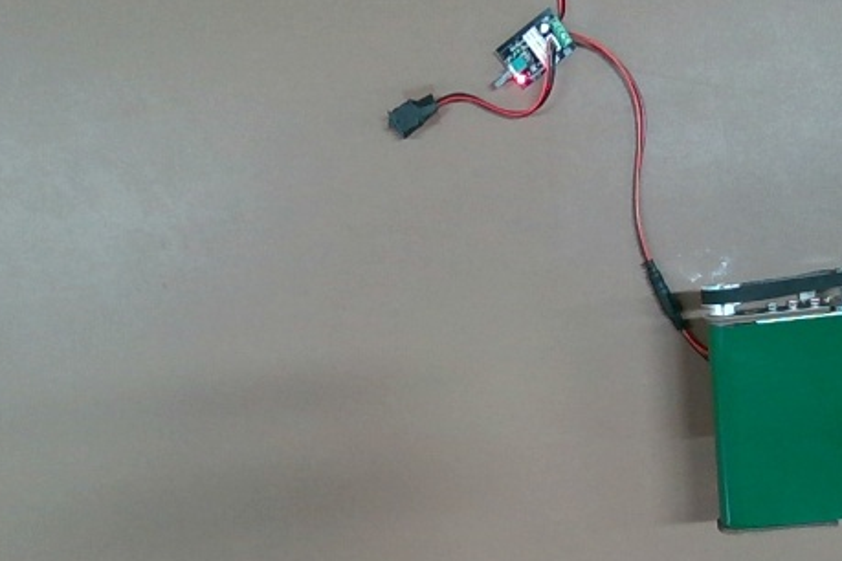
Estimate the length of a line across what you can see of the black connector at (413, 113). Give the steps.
Physical span: about 3.7 cm
Edge pixels: (394, 128), (433, 98)
Apparent span = sqrt((433 - 394)^2 + (128 - 98)^2) = 49 px
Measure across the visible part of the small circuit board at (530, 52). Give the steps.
Physical span: about 6.1 cm
Edge pixels: (495, 80), (563, 27)
Apparent span = sqrt((563 - 495)^2 + (80 - 27)^2) = 86 px
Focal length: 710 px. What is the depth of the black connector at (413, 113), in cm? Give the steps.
Depth = focal length * physical span / apparent span = 710 * 3.7 / 49 = 53.6 cm
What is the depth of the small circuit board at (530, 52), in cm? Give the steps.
Depth = focal length * physical span / apparent span = 710 * 6.1 / 86 = 50.4 cm
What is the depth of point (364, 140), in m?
0.547
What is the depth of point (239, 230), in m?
0.564
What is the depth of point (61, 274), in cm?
57.8
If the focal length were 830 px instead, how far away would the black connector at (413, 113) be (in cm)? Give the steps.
Depth = focal length * physical span / apparent span = 830 * 3.7 / 49 = 62.7 cm
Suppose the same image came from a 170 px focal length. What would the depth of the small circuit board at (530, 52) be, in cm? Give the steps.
Depth = focal length * physical span / apparent span = 170 * 6.1 / 86 = 12.1 cm
